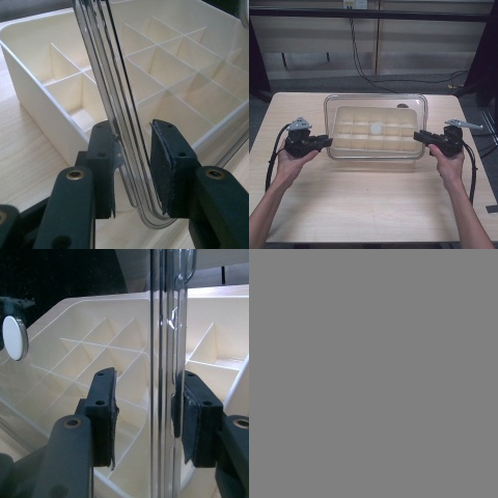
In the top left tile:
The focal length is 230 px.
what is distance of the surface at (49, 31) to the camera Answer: Around 0.239 metres.
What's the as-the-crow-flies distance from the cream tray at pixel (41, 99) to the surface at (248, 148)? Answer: The distance is about 0.232 metres.
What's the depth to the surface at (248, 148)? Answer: 0.267 metres or so.
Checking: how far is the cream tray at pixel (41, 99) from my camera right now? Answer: I'd say 0.170 metres.
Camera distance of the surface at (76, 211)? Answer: I'd say 0.055 metres.
